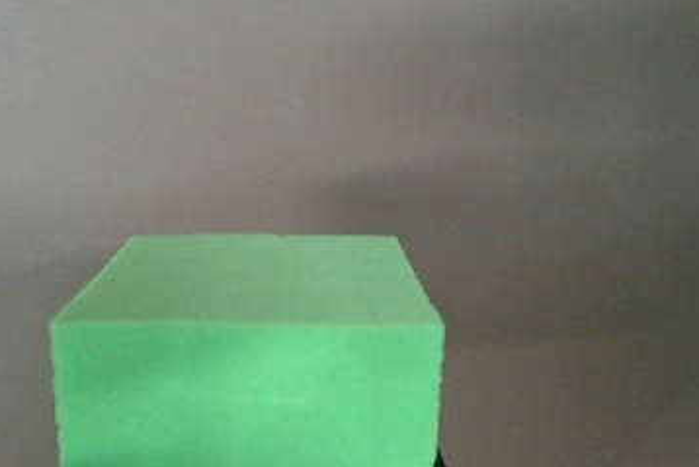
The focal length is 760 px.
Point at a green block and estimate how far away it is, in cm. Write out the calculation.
Position in the image: (246, 380)
Opposite edges: (61, 450), (434, 450)
Apparent size = 434 − 61 = 373 px
Physical size ≈ 5.8 cm
Distance from the camera = focal length × physical size / apparent size = 760 × 5.8 / 373 = 11.8 cm
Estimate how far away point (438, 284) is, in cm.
25.0
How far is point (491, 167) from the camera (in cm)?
24.2
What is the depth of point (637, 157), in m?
0.245
